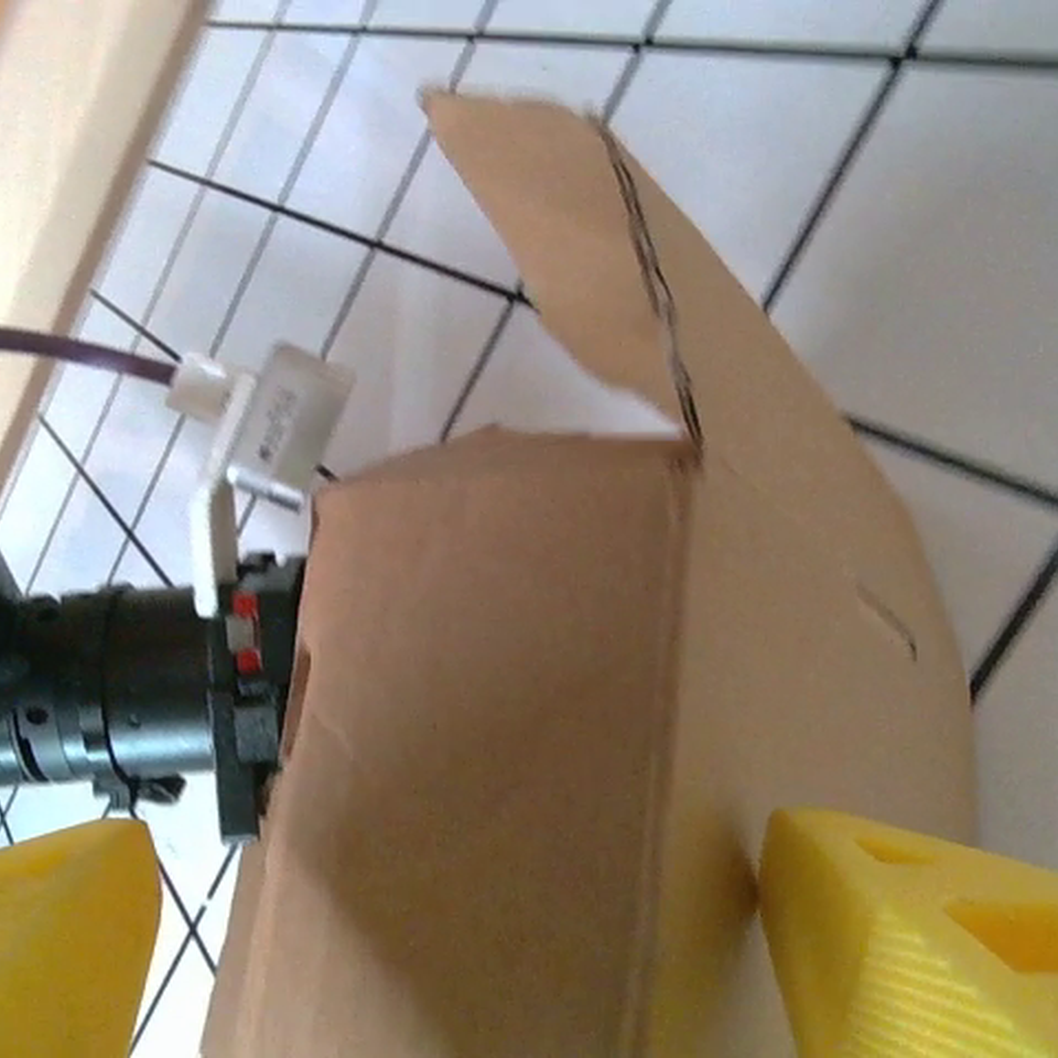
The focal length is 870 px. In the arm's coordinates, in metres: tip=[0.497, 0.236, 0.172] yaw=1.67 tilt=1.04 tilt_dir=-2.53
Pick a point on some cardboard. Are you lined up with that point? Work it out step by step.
Cardboard: at (591, 651)
Where the gripper would land if it went straight down: (455, 859)
Gap right in the image ≈ 0.019 m
Gap up in the image ≈ 0.019 m
Image right, in the arm's axes = (cos(yaw), sin(yaw)) = (cos(1.67), sin(1.67)) = (-0.099, 0.995)
Image up, in the arm's axes = (-sin(yaw), cos(yaw)) = (-0.995, -0.099)
Move = gap right × image right + gap up × image up = 0.019 × (-0.099, 0.995) + 0.019 × (-0.995, -0.099) = (-0.021, 0.017) m
New position = tip + move = (0.497, 0.236) + (-0.021, 0.017) = (0.476, 0.253) m
Distance to move = √((-0.021)² + 0.017²) = 0.027 m
Lined up (within 0.02 m)? 0.027 ≥ 0.02, so no
